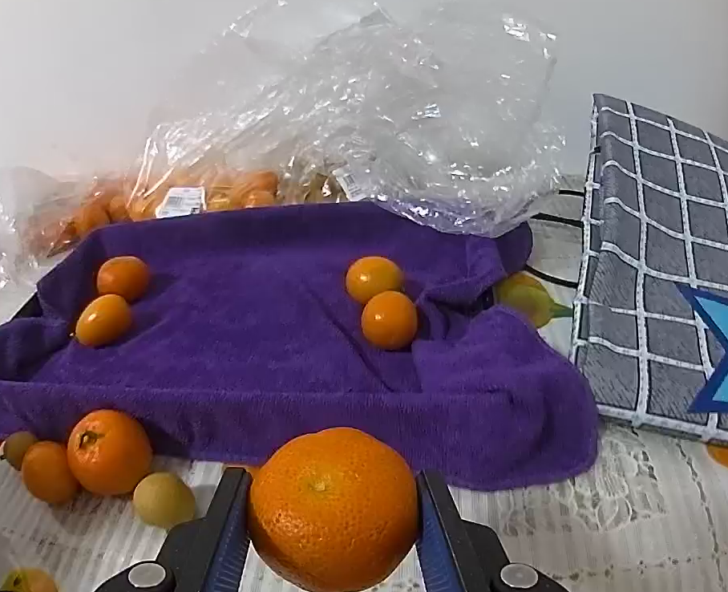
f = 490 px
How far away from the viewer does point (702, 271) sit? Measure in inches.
11.0
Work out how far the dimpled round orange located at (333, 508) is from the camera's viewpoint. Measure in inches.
3.7
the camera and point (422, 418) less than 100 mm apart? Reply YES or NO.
NO.
